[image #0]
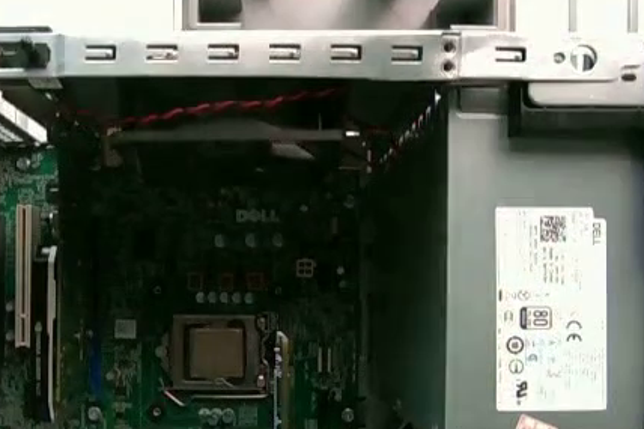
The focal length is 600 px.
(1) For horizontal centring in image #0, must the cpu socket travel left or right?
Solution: right
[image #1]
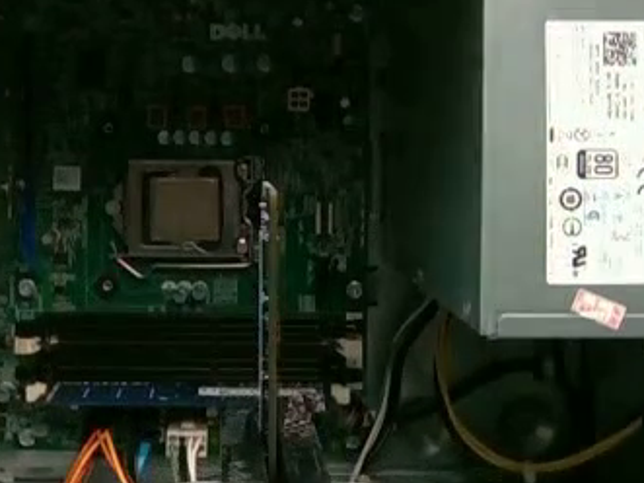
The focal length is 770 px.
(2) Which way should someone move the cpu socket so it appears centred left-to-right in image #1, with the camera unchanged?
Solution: right
